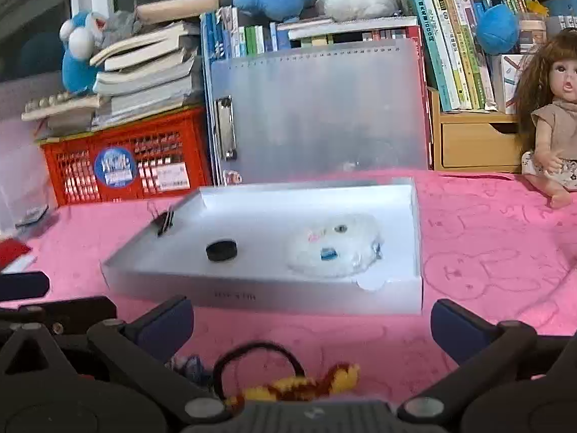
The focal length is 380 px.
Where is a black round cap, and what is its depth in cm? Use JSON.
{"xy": [222, 250], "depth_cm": 37.9}
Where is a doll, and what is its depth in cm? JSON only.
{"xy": [573, 125], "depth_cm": 42.2}
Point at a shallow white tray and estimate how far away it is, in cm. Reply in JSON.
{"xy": [265, 294], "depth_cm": 28.3}
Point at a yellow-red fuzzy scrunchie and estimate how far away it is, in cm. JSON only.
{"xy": [310, 385], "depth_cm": 19.9}
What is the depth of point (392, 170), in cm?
55.3
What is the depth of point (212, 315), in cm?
29.5
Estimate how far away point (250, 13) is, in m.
0.56
